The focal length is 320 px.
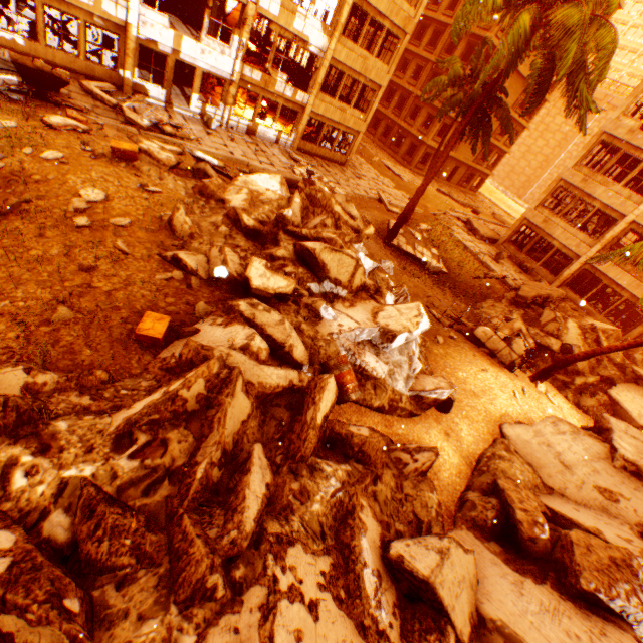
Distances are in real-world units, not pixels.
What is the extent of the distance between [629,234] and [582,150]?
45.2 m

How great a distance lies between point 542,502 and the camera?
21.8 feet

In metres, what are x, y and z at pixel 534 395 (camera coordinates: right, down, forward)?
(7.60, 2.63, 11.45)

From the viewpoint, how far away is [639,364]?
15383mm

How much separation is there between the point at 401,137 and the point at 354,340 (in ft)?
147

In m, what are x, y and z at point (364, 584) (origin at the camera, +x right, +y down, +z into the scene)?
(0.48, 2.95, 3.61)

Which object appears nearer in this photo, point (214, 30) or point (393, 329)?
point (393, 329)

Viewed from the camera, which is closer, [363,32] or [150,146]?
[150,146]

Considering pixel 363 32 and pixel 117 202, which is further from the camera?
pixel 363 32

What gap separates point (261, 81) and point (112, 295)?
61.1ft

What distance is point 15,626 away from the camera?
2.05 meters

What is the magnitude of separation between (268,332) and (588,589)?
6.39 m

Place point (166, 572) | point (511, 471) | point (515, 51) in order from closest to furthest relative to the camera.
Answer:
point (166, 572) < point (511, 471) < point (515, 51)

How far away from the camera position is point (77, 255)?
617 cm

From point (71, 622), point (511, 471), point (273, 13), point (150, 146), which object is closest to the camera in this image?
point (71, 622)

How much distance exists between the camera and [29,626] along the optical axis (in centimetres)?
202

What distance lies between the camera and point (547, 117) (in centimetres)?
5928

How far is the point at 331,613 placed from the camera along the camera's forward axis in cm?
319

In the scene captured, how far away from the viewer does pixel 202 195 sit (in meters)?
10.2

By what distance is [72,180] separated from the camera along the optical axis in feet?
26.3

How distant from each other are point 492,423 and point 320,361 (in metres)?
5.70

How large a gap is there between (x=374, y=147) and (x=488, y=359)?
1356 inches

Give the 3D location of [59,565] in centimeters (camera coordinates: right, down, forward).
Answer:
(-215, 201, 265)
